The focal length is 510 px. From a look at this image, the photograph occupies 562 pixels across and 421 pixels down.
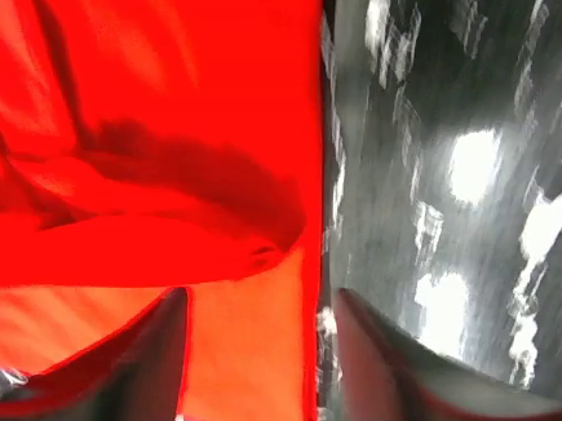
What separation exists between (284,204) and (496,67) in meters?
0.078

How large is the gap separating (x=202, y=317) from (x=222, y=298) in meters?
0.020

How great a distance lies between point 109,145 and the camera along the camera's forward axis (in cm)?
18.9

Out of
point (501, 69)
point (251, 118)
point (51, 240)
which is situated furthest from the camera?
point (51, 240)

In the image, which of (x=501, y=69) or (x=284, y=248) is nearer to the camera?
(x=501, y=69)

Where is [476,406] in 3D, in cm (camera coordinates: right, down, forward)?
(2.5, 2.5, 6.3)

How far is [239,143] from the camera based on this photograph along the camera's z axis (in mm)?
172

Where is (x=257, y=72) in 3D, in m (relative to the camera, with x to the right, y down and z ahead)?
(-0.007, -0.042, 0.155)

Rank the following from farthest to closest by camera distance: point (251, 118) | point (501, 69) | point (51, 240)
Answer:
1. point (51, 240)
2. point (251, 118)
3. point (501, 69)

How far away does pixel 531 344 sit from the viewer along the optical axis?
0.197 meters

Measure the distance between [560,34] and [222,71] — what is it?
0.305ft

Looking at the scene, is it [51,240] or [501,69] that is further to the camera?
[51,240]

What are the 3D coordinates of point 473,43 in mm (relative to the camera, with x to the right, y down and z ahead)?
(52, -45, 139)

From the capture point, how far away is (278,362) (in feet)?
0.741

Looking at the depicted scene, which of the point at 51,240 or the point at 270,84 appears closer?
the point at 270,84

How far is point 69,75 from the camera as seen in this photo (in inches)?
7.05

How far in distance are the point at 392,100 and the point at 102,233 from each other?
0.380ft

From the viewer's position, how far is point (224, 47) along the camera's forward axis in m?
0.153

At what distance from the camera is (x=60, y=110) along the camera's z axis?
0.186m

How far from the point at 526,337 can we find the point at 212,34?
160mm

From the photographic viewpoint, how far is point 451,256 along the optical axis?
0.184 m

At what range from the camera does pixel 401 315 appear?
21.1 cm

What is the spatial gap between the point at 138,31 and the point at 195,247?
7.4cm
